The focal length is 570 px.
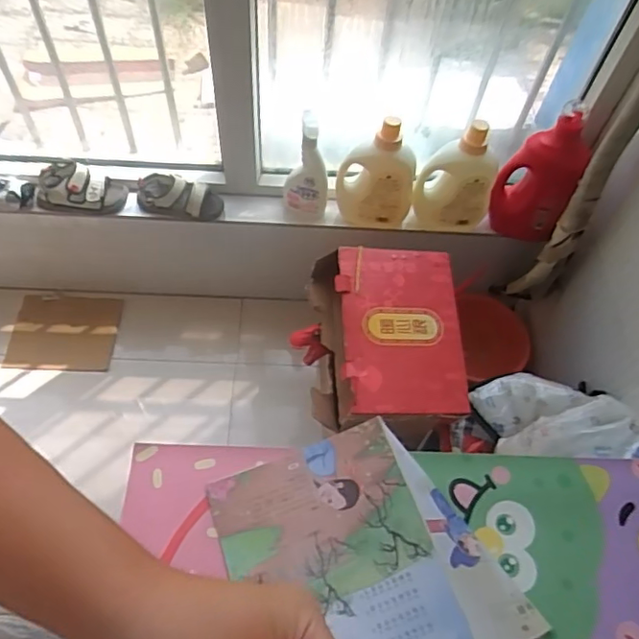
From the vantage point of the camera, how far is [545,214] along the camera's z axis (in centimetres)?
135.3

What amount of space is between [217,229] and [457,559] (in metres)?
1.357

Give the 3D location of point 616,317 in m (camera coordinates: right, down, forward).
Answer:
(0.646, -0.005, 1.231)

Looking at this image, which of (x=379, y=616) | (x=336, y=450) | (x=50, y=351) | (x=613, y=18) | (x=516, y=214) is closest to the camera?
(x=379, y=616)

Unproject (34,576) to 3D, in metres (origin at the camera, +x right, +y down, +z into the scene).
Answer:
(-0.129, 0.116, 0.256)

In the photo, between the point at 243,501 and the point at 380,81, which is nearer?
the point at 243,501

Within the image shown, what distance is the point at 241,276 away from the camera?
1680 mm

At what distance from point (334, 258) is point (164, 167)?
50.6cm

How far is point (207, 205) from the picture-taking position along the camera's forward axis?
1367 millimetres

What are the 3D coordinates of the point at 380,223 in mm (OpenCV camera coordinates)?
(149, -235, 1383)

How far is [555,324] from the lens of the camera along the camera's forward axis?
1.390 metres

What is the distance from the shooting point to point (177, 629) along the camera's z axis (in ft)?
0.810

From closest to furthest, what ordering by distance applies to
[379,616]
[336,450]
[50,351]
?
1. [379,616]
2. [336,450]
3. [50,351]

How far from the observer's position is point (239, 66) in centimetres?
120.2

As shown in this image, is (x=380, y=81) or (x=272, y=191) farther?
(x=272, y=191)

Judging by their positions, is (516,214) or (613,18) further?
(516,214)

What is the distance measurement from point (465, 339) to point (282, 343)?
0.521m

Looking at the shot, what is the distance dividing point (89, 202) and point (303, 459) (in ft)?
3.419

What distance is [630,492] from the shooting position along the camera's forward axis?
53.6 cm

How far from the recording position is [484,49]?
3.914ft

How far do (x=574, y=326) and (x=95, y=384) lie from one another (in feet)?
3.962

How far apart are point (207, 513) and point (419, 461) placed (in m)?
0.198

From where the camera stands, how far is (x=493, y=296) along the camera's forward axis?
1638 millimetres
